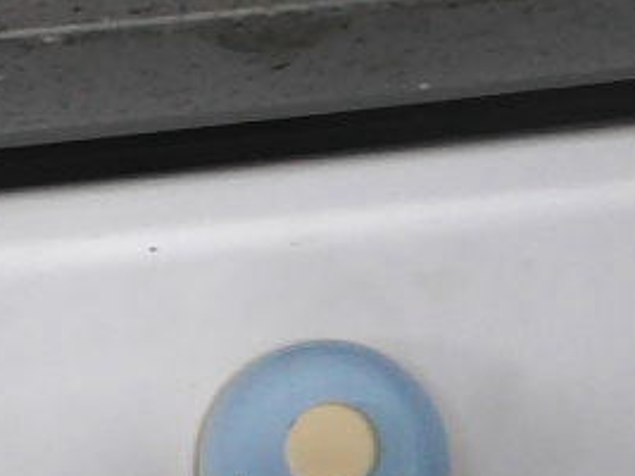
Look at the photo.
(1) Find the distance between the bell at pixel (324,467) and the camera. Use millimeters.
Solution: 253 millimeters
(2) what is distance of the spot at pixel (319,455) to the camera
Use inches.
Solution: 10.0 inches
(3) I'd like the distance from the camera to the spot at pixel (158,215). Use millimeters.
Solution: 311 millimeters
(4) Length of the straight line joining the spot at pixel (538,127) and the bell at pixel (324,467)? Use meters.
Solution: 0.124 meters
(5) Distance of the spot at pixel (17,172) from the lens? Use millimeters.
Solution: 312 millimeters
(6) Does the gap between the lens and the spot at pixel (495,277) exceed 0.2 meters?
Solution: yes
